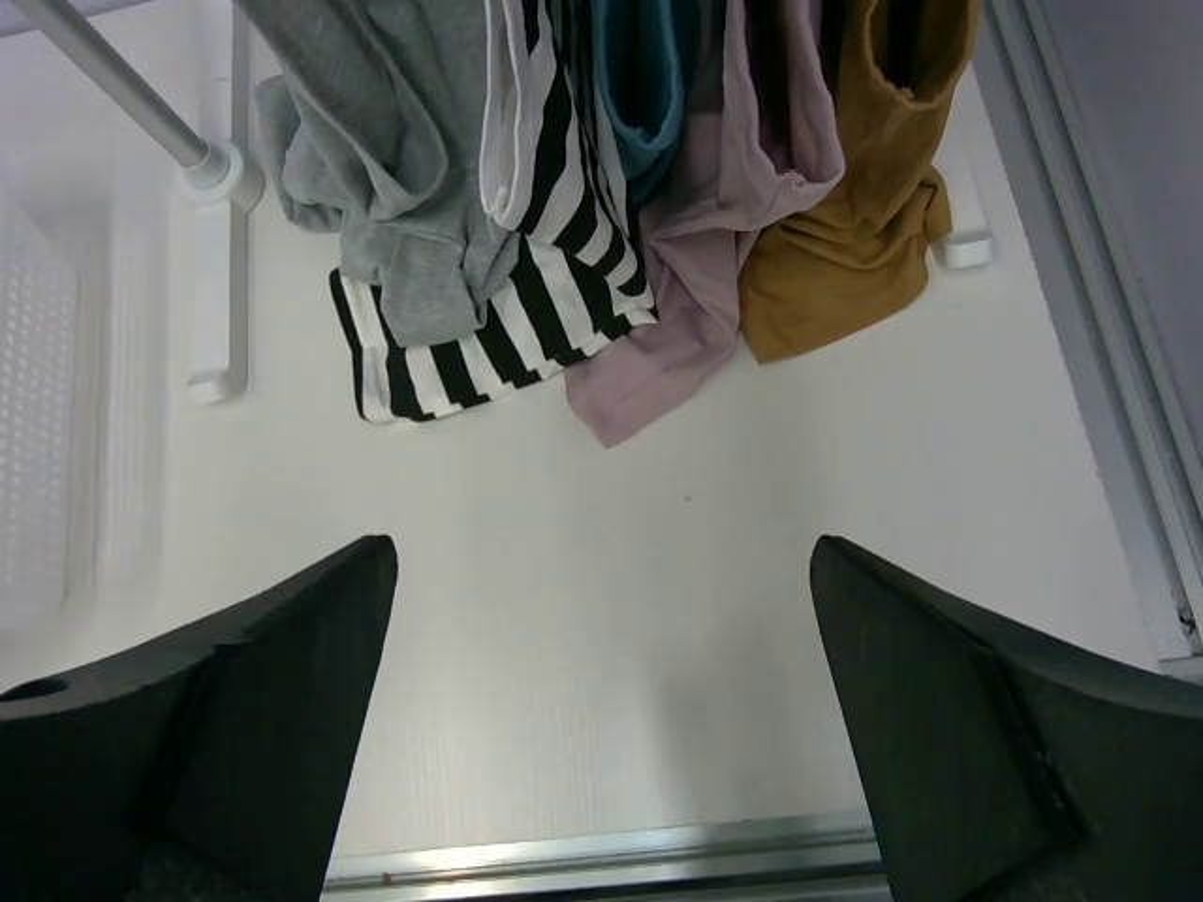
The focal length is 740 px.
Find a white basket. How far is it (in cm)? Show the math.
Location: (40, 290)
Endpoints: (38, 232), (38, 617)
Size in pixels = 617 - 232 = 385 px
Physical size ≈ 26.9 cm
Depth = focal length · physical size / size in pixels = 740 · 26.9 / 385 = 51.7 cm
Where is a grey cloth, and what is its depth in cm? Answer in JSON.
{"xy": [373, 111], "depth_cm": 39.1}
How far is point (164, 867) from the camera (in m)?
0.074
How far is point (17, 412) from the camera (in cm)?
46.6
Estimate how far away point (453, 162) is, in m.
0.452
